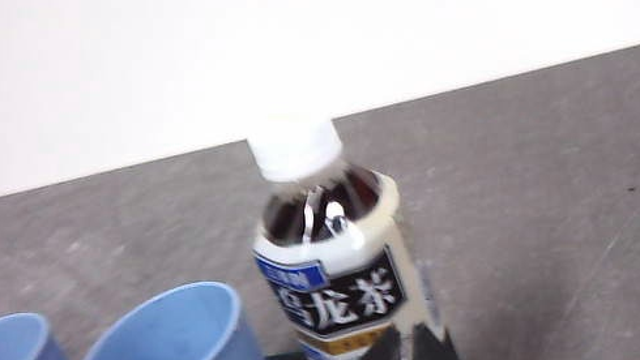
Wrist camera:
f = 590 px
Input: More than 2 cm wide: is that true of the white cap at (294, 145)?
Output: yes
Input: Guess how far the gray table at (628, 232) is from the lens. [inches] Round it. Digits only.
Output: 16
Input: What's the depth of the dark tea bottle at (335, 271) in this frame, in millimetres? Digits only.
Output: 209
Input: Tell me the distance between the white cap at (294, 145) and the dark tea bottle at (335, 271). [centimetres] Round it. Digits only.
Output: 5
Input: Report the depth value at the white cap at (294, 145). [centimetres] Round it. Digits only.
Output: 21
